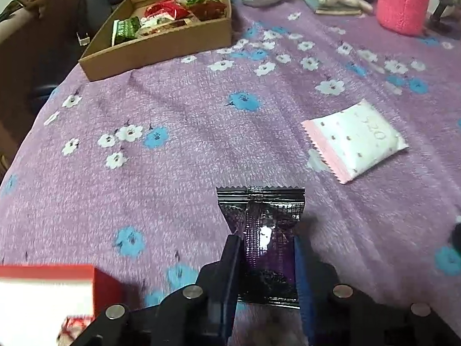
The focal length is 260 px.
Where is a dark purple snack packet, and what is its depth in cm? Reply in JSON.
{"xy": [262, 210], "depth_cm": 12.7}
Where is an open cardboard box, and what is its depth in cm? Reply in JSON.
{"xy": [161, 46], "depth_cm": 25.7}
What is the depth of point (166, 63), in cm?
26.5
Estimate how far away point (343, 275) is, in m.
0.131
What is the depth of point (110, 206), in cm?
16.2
